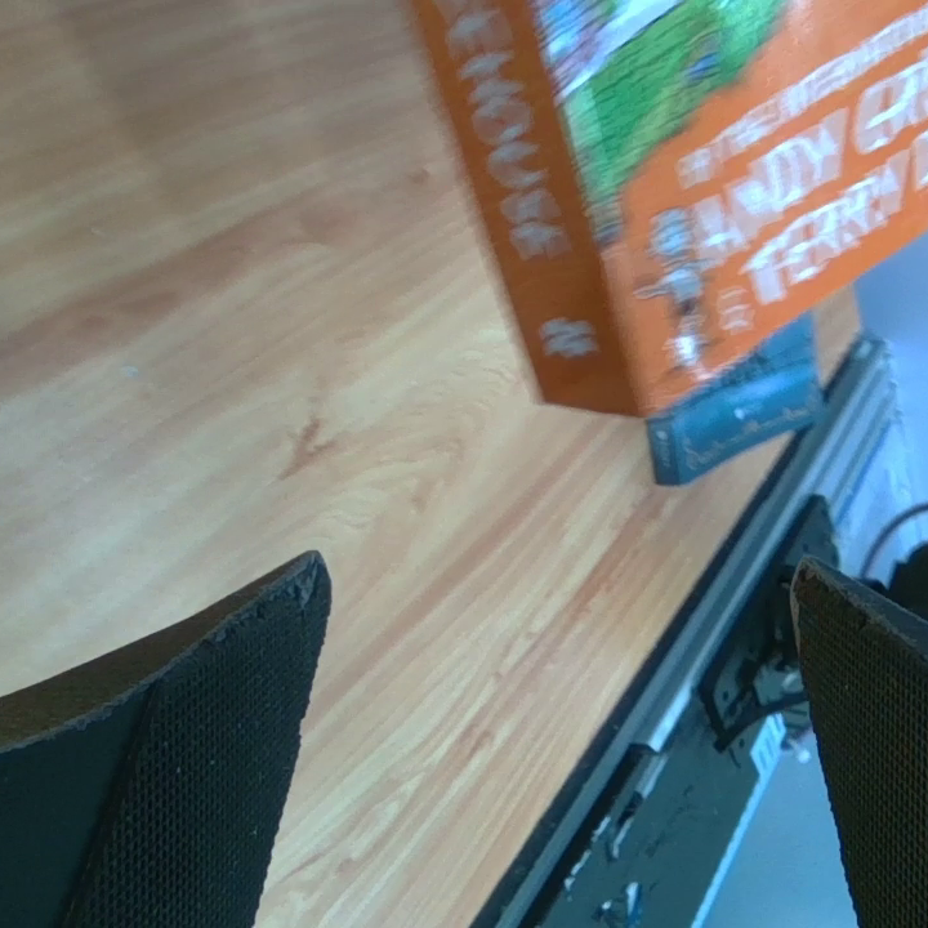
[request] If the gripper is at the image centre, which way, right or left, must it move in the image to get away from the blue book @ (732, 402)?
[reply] Left.
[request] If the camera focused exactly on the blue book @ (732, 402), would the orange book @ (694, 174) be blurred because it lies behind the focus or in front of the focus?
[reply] In front of the focus.
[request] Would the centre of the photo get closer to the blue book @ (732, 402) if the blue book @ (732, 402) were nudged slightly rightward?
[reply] No.
